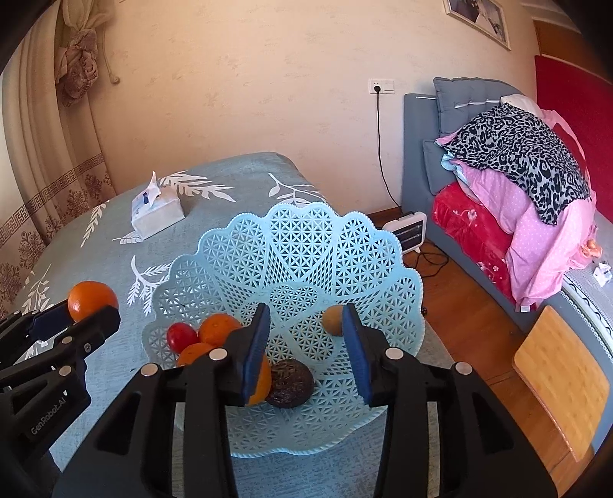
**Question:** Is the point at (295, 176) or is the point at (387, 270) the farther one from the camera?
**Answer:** the point at (295, 176)

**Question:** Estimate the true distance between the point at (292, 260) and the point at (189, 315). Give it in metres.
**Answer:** 0.12 metres

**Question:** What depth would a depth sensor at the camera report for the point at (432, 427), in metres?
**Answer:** 0.11 metres

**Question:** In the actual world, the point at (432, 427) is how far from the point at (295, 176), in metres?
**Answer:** 0.45 metres

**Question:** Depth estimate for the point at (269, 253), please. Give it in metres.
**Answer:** 0.24 metres

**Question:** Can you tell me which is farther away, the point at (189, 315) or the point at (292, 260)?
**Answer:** the point at (292, 260)

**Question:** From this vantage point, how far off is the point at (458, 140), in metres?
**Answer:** 1.00 metres

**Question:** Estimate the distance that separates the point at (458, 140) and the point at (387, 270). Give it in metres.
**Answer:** 1.31 metres

